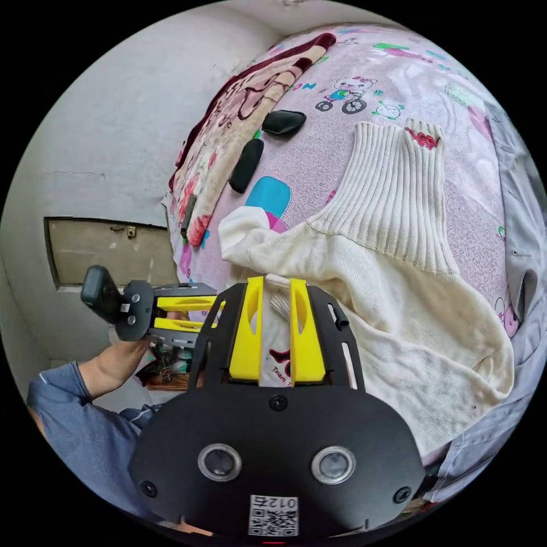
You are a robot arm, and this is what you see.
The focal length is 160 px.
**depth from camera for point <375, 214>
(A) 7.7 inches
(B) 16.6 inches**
(A)

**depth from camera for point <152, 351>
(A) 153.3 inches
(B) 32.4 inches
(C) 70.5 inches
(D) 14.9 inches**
(C)

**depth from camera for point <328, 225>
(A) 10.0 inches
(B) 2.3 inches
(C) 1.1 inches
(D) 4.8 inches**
(A)

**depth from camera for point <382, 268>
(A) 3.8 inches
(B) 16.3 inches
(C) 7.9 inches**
(C)

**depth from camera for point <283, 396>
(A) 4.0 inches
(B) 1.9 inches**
(B)

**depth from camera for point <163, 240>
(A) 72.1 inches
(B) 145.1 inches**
(A)

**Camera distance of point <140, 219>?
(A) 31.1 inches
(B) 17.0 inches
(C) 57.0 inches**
(C)

